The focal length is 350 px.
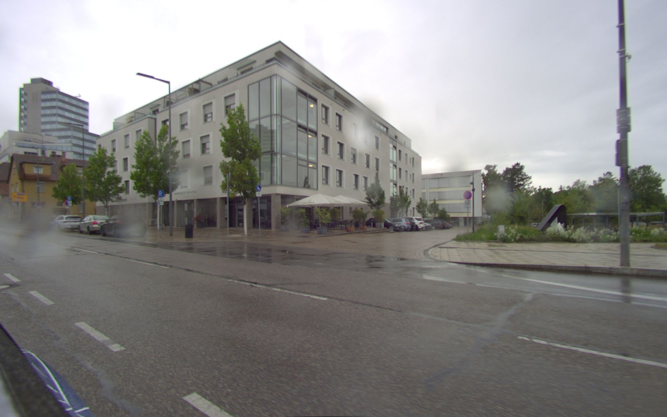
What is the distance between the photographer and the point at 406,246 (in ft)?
60.1

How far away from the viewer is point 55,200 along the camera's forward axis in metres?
47.0

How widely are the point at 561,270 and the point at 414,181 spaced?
60645 mm

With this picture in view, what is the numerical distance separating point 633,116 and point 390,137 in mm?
51530

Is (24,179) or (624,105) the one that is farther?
(24,179)

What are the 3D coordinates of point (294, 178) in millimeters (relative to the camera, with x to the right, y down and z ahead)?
(-3381, -2742, 34146)

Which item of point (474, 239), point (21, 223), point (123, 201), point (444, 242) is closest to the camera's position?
point (474, 239)

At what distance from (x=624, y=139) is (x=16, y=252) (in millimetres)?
21751

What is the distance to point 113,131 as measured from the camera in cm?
5106

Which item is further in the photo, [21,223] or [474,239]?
[21,223]

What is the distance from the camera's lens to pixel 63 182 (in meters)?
46.6

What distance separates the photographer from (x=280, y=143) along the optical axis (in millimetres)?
28175

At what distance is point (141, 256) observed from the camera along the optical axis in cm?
1338

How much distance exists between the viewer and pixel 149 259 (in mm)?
12389

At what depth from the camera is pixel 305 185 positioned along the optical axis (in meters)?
37.4

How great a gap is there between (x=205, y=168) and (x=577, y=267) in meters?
31.6

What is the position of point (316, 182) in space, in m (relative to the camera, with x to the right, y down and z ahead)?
(-1.14, -2.30, 33.32)

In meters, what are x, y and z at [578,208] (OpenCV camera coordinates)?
(33.03, 0.16, 45.69)

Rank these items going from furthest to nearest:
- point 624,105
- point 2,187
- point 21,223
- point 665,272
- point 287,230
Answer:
point 2,187 > point 21,223 > point 287,230 > point 624,105 > point 665,272

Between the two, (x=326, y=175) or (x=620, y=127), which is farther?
(x=326, y=175)

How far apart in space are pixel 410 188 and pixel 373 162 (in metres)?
19.9

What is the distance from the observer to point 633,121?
8.86m

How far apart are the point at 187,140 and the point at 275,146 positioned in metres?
13.6
